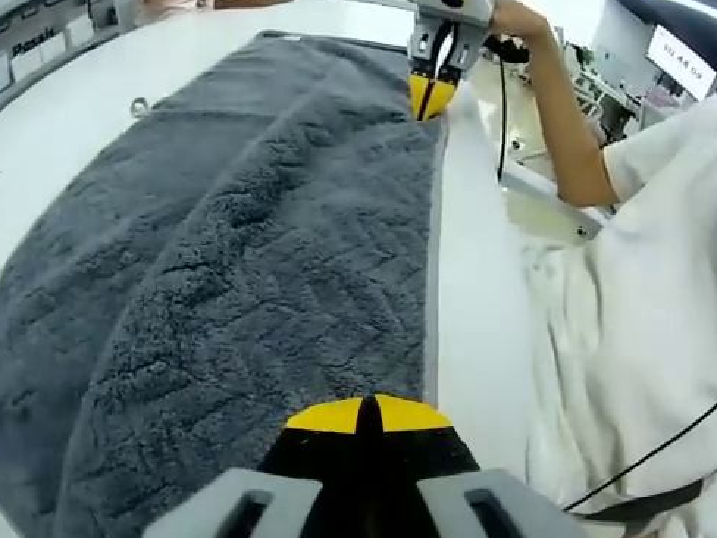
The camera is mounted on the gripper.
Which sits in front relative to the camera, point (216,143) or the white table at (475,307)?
Pretty sure it's the white table at (475,307).
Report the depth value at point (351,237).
17.3cm or so.
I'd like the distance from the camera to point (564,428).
19.0cm, roughly.
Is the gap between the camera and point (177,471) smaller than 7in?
yes
